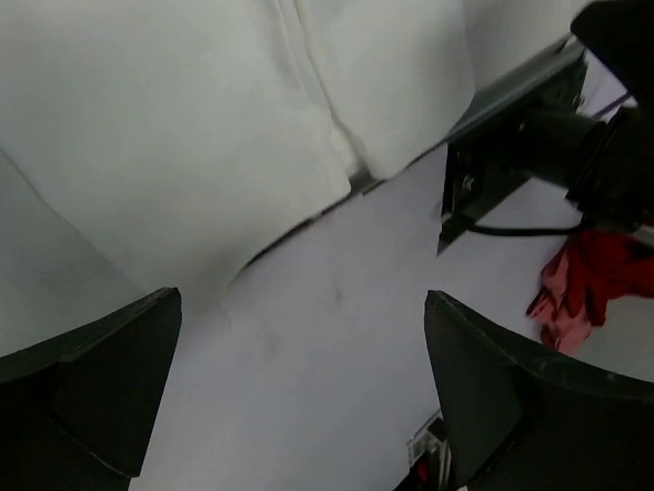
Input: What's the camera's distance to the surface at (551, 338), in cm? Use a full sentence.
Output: The surface at (551, 338) has a depth from the camera of 84 cm.
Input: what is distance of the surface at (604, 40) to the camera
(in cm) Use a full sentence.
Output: Measured from the camera, the surface at (604, 40) is 17 cm away.
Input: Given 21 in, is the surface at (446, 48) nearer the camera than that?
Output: yep
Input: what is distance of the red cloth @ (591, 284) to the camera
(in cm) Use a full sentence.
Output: From the viewpoint of this photo, the red cloth @ (591, 284) is 70 cm away.
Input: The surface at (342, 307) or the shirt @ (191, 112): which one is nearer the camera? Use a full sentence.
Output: Comparing how far the surface at (342, 307) and the shirt @ (191, 112) are from the camera, the nearer is the shirt @ (191, 112).
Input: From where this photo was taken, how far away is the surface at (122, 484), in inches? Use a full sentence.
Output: The z-distance from the camera to the surface at (122, 484) is 4 in.
